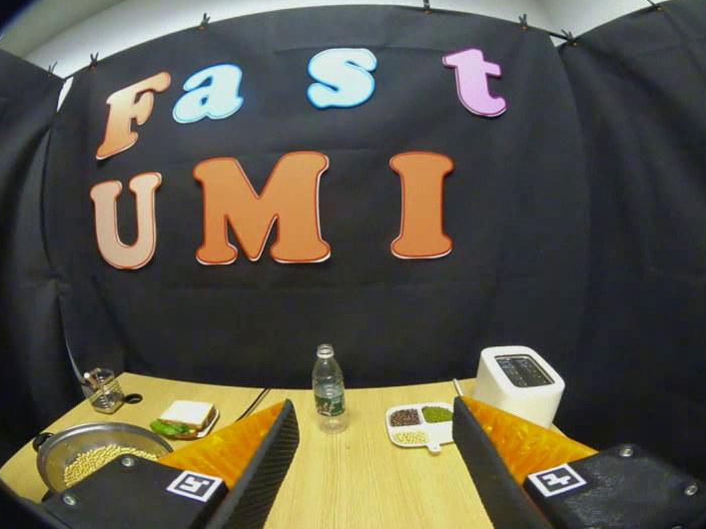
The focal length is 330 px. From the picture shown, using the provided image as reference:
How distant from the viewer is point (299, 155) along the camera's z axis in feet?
2.23

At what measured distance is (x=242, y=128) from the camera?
0.66m

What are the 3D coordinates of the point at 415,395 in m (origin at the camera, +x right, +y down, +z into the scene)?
(0.140, 0.340, 0.663)

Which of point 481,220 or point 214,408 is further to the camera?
point 481,220

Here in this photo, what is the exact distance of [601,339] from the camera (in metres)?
0.66

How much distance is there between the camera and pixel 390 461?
1.460 ft

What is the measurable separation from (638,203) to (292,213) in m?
0.85

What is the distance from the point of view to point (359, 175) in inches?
27.63

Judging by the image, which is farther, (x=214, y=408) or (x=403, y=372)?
(x=403, y=372)

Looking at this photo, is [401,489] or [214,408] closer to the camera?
[401,489]

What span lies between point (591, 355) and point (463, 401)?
33.81 inches

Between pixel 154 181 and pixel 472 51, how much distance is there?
93.8 cm

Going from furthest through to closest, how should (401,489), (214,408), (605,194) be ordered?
(605,194) > (214,408) > (401,489)

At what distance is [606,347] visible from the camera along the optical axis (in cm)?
63.3

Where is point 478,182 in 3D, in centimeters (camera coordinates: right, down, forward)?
(30.6, -23.0, 71.6)

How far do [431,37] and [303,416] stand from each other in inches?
44.44

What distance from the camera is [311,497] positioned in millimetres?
357

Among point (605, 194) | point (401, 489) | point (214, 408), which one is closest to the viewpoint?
point (401, 489)

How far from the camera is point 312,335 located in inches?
29.54

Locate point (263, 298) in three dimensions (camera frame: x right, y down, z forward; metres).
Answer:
(-0.212, 0.092, 0.730)

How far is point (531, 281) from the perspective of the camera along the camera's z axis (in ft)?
2.46

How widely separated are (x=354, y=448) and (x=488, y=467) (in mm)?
507

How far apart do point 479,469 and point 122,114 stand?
40.93 inches
